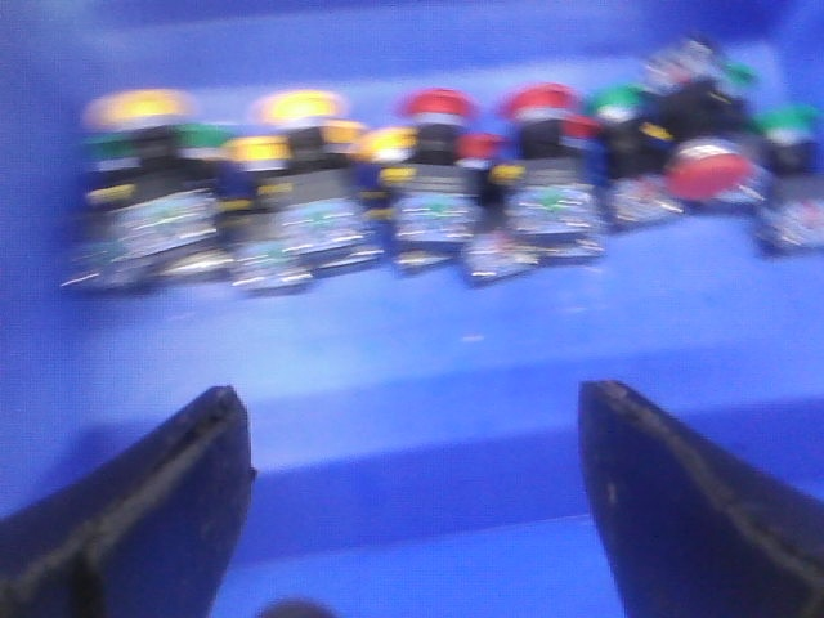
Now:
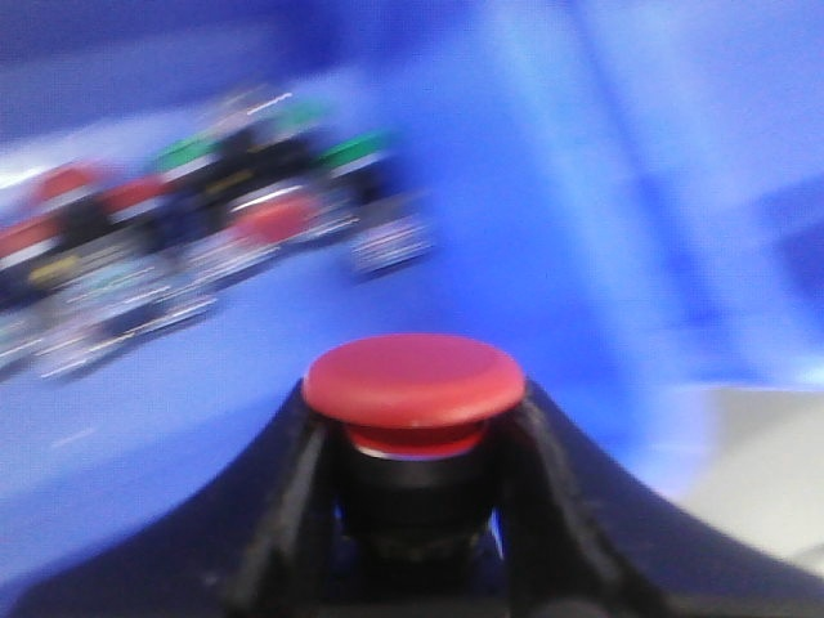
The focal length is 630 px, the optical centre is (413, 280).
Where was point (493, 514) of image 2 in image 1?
out of view
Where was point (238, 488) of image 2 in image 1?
on the gripper
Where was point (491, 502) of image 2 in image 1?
out of view
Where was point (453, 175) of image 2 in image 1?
out of view
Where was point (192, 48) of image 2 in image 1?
out of view
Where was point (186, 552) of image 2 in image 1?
on the gripper
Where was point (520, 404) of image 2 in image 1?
on the gripper
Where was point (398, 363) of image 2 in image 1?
out of view
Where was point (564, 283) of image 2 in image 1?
out of view
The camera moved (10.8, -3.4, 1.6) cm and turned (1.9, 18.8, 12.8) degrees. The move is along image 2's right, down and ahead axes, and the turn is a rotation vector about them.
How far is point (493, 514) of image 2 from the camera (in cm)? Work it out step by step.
Same point in image 1: out of view, so can't triangulate
Depth ≈ 11.4 cm
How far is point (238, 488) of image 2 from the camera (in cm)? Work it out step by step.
Same point in image 1: it moves with the camera, so can't triangulate
Depth ≈ 8.2 cm
